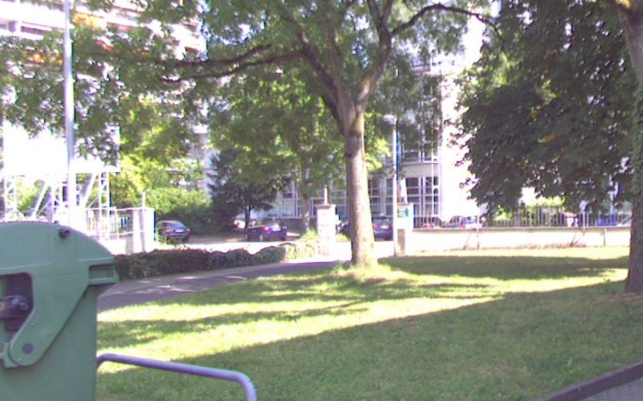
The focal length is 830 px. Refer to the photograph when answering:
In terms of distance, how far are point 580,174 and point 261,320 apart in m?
9.54

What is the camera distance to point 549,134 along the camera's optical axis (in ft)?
58.7

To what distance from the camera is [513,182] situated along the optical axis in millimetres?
22160

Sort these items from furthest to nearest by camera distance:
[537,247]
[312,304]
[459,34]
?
[537,247] → [459,34] → [312,304]

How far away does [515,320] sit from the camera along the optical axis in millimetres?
9503

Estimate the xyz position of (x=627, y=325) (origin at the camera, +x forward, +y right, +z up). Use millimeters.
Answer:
(8777, 3362, -1350)

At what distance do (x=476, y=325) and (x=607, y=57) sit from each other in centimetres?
1080

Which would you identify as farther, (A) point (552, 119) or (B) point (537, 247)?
(B) point (537, 247)

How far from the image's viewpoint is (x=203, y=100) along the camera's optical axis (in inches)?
907

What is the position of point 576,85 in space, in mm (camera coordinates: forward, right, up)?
(18299, 5805, 2565)

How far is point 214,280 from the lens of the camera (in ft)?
64.4

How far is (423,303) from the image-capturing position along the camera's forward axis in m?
12.2

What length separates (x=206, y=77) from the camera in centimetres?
1850

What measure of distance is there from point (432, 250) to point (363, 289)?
14863 millimetres

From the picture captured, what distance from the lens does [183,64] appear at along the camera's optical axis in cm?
1777

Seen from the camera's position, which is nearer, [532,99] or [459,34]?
[532,99]

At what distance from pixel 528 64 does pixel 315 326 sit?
483 inches

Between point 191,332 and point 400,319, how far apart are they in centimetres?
245

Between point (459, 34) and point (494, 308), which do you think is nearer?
point (494, 308)

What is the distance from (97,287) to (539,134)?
47.7 ft

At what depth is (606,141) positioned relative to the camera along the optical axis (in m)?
17.3

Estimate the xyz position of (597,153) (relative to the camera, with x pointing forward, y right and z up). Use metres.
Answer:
(16.31, 5.61, 0.94)

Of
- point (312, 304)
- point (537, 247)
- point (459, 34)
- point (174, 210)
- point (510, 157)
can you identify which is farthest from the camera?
point (174, 210)
